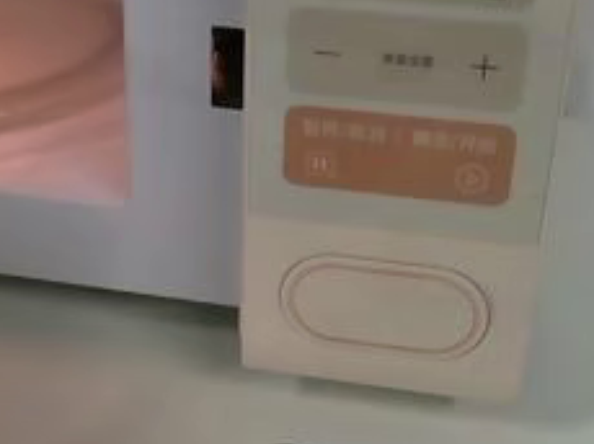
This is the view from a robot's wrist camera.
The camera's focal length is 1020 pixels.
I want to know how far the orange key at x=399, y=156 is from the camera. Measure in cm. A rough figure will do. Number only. 26
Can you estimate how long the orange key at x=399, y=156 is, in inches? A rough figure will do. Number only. 2
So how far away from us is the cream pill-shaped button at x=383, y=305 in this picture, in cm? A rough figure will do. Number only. 28
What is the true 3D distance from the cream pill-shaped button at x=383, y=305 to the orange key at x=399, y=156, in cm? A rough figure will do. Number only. 5
